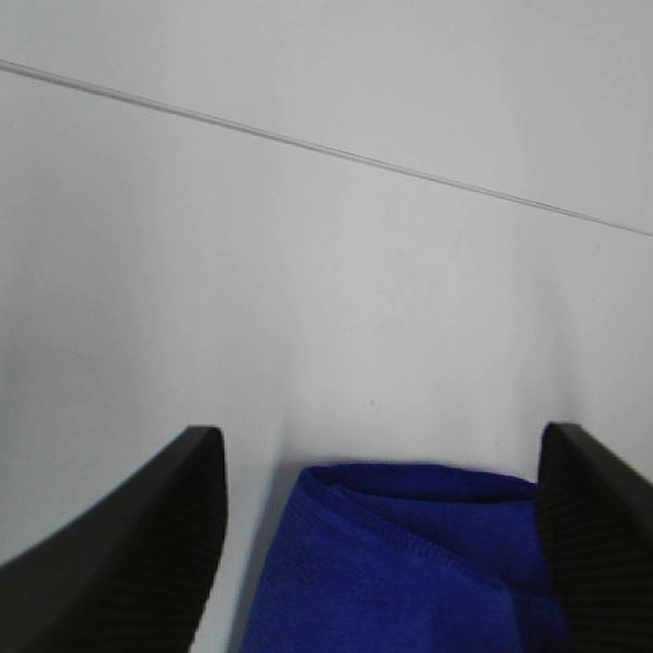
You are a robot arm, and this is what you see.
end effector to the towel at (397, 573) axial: 0.102 meters.
